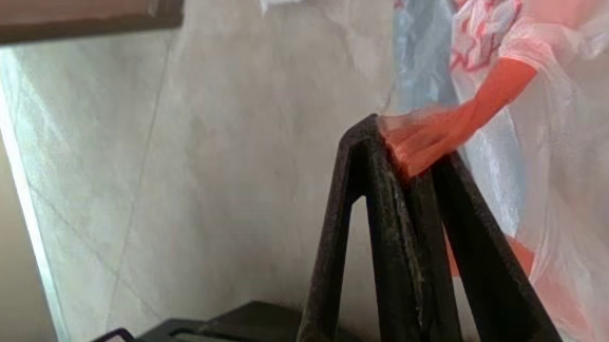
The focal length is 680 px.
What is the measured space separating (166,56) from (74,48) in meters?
0.207

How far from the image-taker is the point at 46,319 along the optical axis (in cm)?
135.3

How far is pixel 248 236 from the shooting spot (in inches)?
33.47

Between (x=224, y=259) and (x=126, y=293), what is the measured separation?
0.256 m

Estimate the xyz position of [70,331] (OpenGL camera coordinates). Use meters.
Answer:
(-0.411, -0.283, -1.218)

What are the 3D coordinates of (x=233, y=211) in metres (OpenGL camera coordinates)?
(-0.088, -0.051, -0.858)

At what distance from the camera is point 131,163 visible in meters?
0.980

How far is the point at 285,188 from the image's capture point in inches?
31.05

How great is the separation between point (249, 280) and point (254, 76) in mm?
260

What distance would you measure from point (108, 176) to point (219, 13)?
14.03 inches

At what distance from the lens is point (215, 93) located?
83.0cm

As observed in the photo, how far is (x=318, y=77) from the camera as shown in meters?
0.718

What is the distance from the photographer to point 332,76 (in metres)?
0.705

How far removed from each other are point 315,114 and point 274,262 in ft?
0.657

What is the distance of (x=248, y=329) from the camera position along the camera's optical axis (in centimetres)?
60.6

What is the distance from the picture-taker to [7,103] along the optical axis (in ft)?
3.837

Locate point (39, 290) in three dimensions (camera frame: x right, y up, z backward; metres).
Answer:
(-0.502, -0.227, -1.319)
